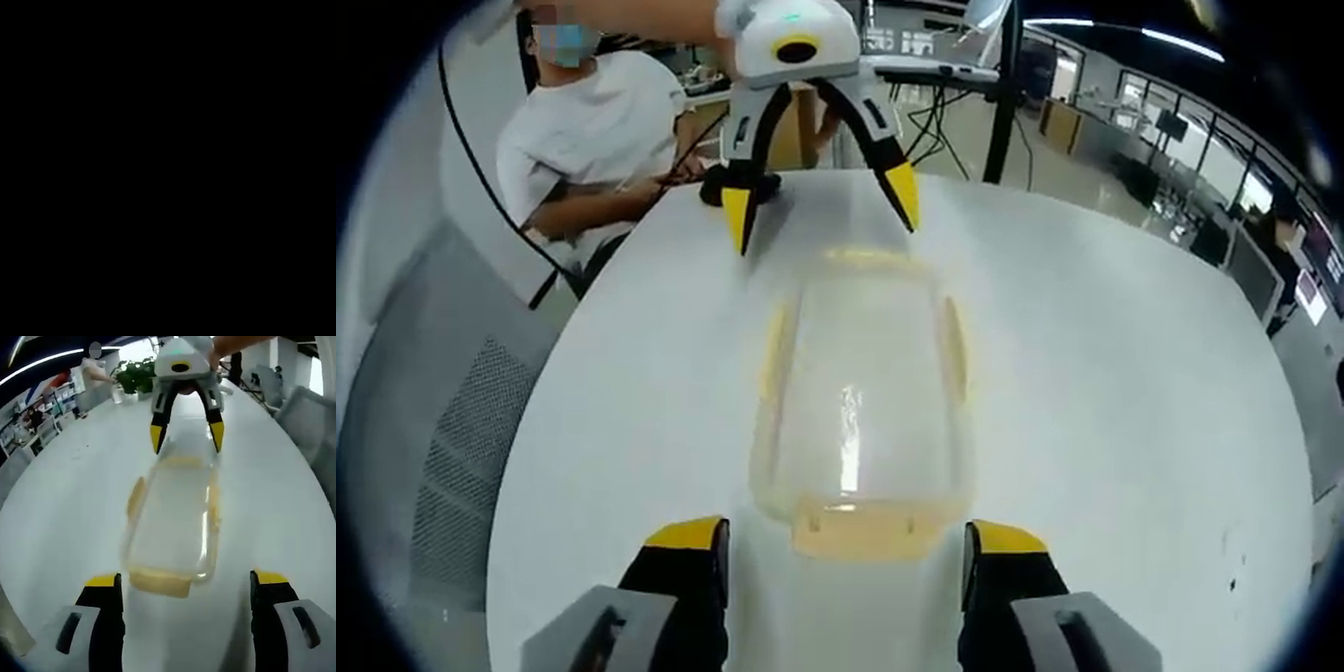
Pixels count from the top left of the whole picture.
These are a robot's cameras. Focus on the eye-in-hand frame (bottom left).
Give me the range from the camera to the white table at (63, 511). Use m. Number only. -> 0.236
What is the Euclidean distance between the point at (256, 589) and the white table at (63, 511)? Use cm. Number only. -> 30.8
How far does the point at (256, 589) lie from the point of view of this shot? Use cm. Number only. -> 7.3
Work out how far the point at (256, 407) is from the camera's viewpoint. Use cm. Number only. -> 42.5
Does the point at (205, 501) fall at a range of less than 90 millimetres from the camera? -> nope
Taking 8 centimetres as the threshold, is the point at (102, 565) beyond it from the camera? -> yep
